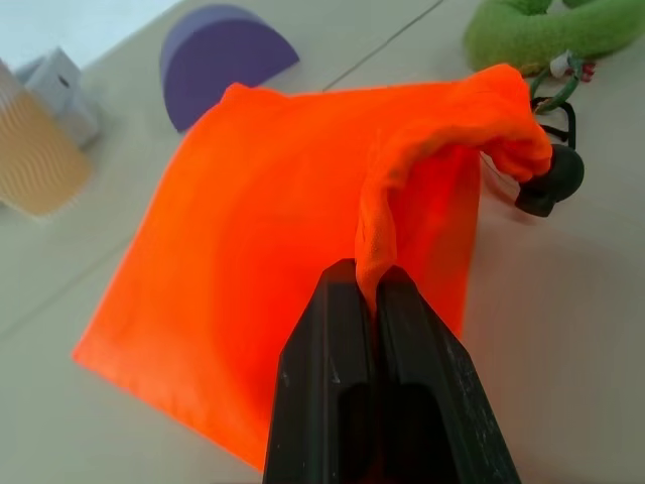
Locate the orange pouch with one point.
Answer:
(261,253)

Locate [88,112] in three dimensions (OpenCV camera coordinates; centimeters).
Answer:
(-21.4, -12.2, 36.0)

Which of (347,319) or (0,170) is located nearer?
(347,319)

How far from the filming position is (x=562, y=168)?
0.370 feet

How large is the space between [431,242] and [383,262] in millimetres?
44

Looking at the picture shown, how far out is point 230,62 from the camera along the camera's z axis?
0.936 ft

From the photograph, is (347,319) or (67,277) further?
(67,277)

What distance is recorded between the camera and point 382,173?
77 mm

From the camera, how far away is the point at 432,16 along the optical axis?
25.7 centimetres

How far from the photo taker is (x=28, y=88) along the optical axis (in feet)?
0.97

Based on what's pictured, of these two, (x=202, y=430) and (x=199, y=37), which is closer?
(x=202, y=430)

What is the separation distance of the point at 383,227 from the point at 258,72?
0.26m

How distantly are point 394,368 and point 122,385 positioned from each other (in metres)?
0.12

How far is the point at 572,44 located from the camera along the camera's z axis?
0.535 feet

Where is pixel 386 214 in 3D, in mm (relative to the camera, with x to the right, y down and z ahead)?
(12, -6, 77)

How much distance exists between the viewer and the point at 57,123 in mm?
290

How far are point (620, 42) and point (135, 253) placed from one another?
225 mm

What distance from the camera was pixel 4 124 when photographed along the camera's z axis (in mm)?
256
